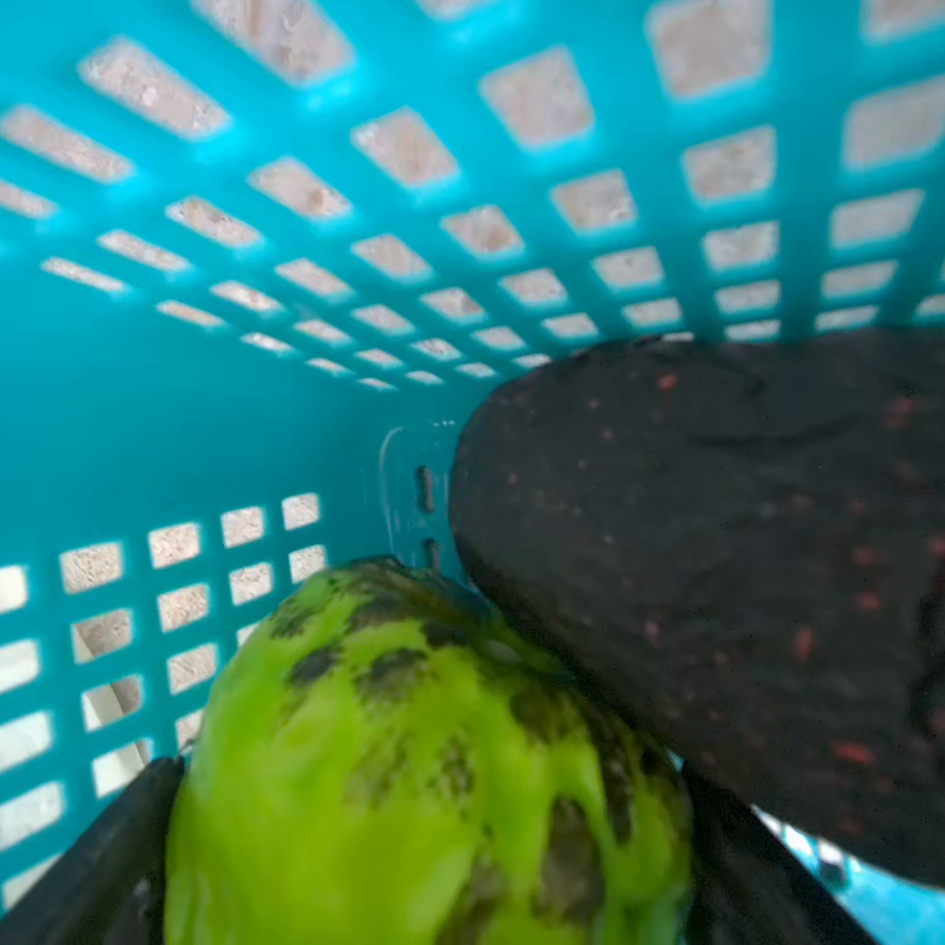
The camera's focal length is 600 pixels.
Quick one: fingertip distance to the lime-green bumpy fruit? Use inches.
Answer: 1.3
